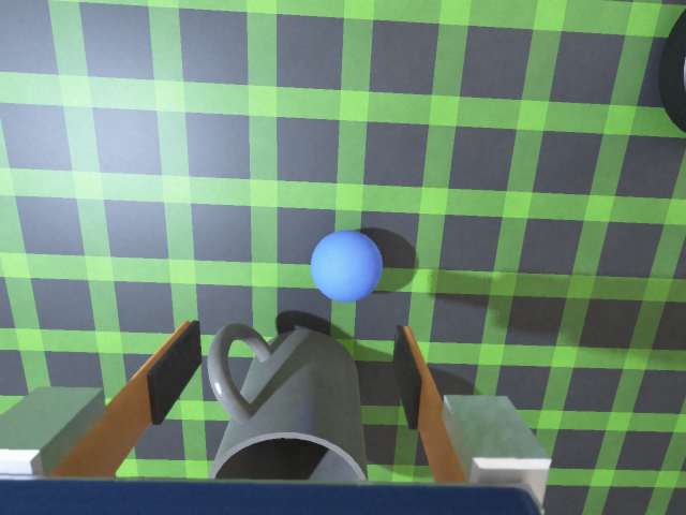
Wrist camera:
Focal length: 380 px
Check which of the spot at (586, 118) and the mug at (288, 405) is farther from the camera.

The spot at (586, 118)

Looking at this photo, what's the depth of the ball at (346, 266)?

20.8 cm

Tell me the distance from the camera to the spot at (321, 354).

23.7 cm

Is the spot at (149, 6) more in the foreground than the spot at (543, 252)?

Yes

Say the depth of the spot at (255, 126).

22.6 cm

